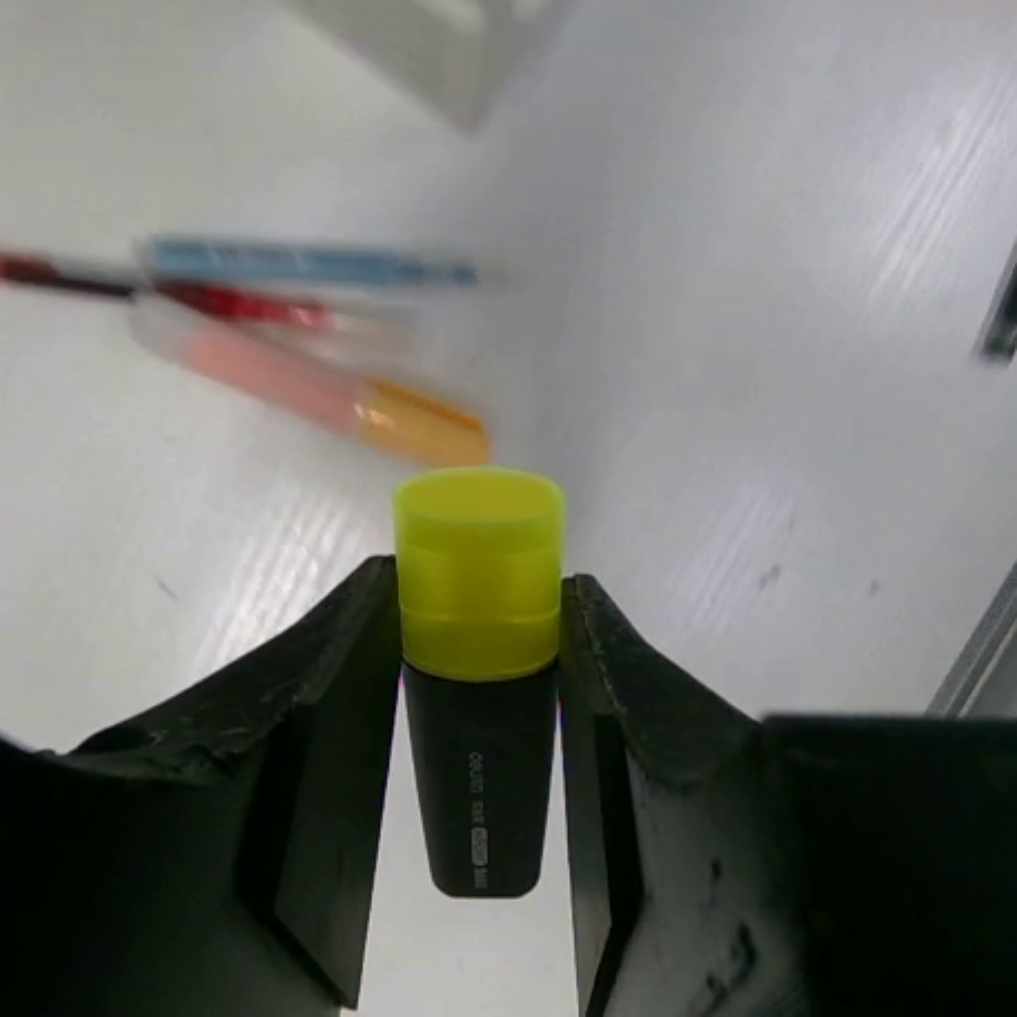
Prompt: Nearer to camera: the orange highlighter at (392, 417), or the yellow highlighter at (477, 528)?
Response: The yellow highlighter

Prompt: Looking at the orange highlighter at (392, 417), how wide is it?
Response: Roughly 1.9 centimeters

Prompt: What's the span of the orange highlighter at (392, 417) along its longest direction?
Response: Roughly 12.2 centimeters

